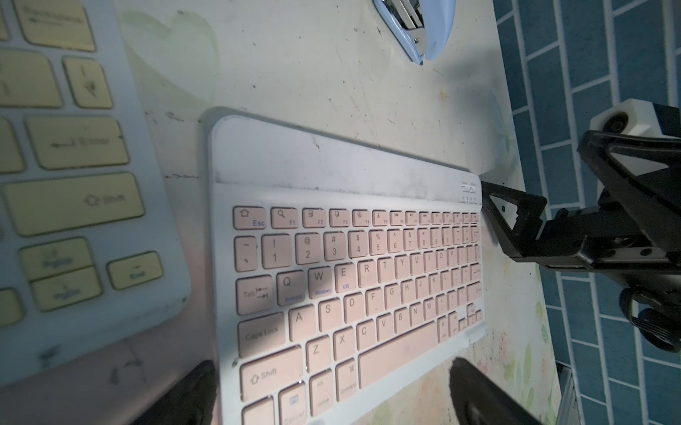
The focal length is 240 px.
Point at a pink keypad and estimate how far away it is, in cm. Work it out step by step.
Position in the image: (349, 275)
Endpoints: (346, 206), (356, 393)
Apparent span = sqrt((356 - 346)^2 + (393 - 206)^2) = 187 px
Real span ≈ 9.9 cm
Depth = focal length * real span / apparent span = 240 * 9.9 / 187 = 12.7 cm
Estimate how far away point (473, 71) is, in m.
0.249
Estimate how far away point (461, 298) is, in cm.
20.8
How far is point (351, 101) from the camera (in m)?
0.143
